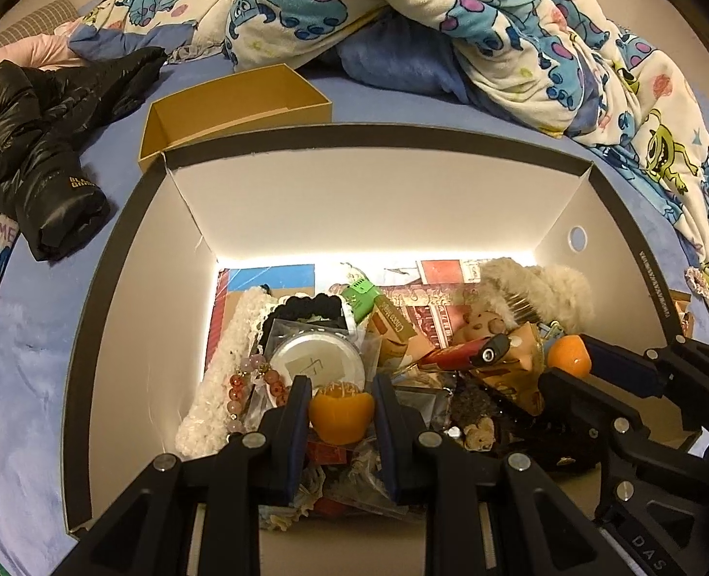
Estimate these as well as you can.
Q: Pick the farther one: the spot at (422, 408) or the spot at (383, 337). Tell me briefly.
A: I think the spot at (383, 337).
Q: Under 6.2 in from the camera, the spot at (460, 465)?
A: yes
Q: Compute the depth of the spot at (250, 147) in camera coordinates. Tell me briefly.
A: Estimated at 6.0 in.
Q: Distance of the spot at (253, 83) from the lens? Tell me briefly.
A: I'd estimate 12.9 in.
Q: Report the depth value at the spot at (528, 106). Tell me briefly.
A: That's 14.5 in.
